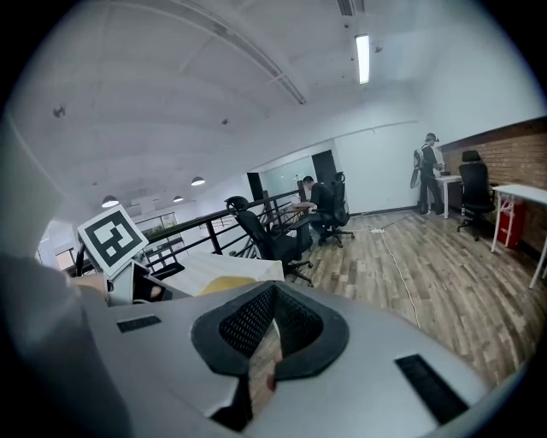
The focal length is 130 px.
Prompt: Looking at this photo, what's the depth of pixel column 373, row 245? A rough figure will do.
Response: 1.7m

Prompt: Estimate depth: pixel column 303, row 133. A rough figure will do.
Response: 3.2m

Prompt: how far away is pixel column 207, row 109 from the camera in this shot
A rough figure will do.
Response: 2.4m

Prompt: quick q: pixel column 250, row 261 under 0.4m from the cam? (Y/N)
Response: N

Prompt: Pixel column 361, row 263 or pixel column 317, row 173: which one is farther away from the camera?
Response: pixel column 317, row 173

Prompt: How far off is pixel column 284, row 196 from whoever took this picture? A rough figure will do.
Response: 2.7m

